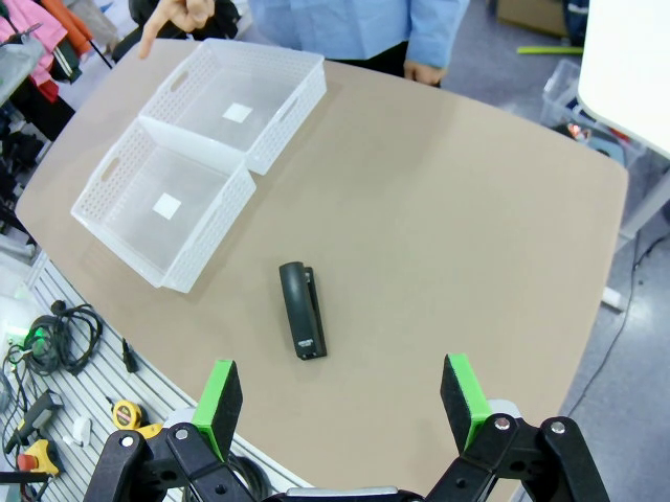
Q: Work out how far the stapler at (x=300, y=311) is from the camera's viewpoint.
A: 0.439 m
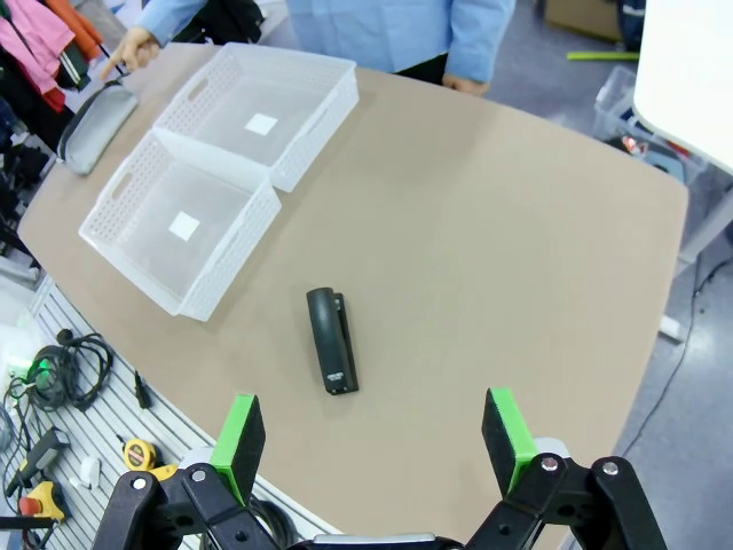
Q: Work out how far the black stapler at (x=330, y=342) is from the camera's viewpoint.
A: 0.439 m
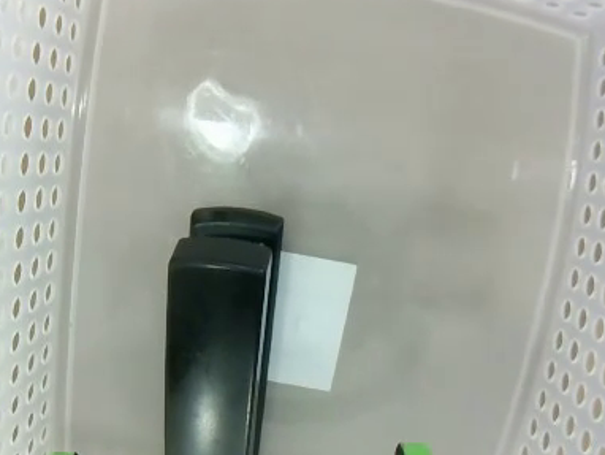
Q: Work out how far the stapler at (x=219, y=374) is from the camera's viewpoint.
A: 0.165 m
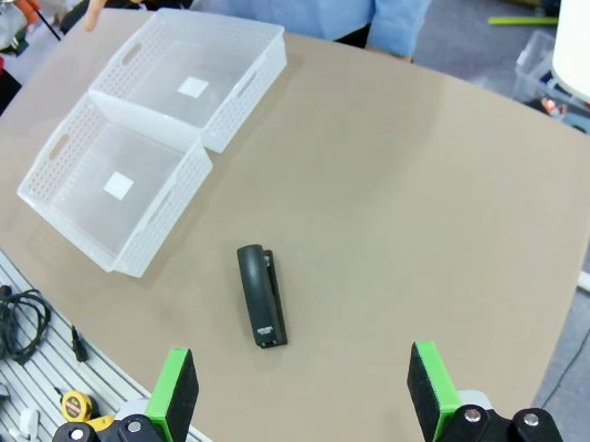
Q: Work out how far the stapler at (x=261, y=295) is from the camera's viewpoint.
A: 0.436 m
